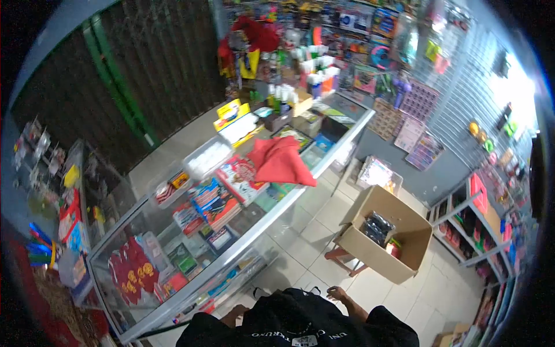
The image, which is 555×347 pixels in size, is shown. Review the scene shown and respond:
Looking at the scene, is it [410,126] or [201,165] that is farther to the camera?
[410,126]

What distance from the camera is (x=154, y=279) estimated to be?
0.491 m

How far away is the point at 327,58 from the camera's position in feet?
2.219

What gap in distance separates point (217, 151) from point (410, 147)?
160.7 cm

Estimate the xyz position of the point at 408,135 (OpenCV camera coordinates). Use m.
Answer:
(1.193, -0.363, 1.193)

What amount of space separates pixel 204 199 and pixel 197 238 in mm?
255

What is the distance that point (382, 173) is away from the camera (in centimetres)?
158.9

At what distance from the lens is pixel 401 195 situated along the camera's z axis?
1.479 metres

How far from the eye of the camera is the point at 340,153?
1.896 metres

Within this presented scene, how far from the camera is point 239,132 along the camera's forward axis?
24.66 inches

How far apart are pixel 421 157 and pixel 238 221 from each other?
1.675 metres

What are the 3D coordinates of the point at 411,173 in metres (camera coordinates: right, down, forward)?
(1.427, -0.031, 1.404)

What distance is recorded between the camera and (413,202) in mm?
1446

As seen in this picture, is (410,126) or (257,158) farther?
(410,126)

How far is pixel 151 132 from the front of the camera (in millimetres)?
1998

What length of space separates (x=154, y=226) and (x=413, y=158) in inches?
102.78

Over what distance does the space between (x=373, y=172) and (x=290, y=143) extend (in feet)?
4.685

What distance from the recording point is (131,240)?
1.826ft

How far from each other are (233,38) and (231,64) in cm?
36.0

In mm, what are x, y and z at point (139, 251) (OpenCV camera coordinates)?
(-540, 305, 532)
